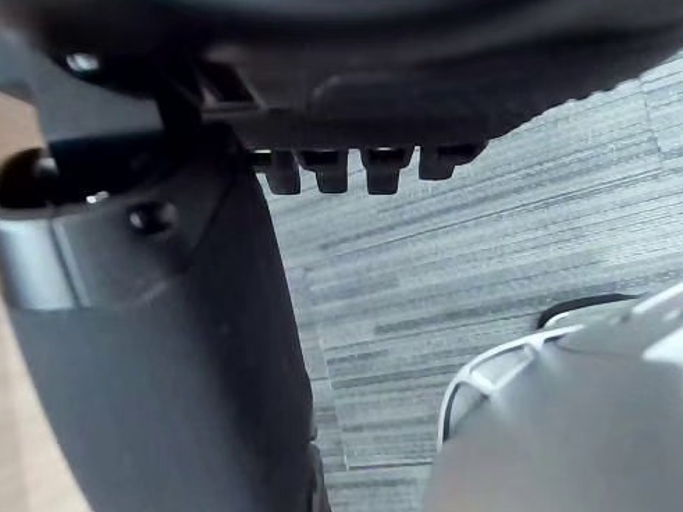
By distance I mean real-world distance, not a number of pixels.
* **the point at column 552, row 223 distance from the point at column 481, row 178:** 0.107 metres
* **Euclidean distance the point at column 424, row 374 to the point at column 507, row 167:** 0.310 metres
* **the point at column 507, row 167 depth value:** 0.567 metres
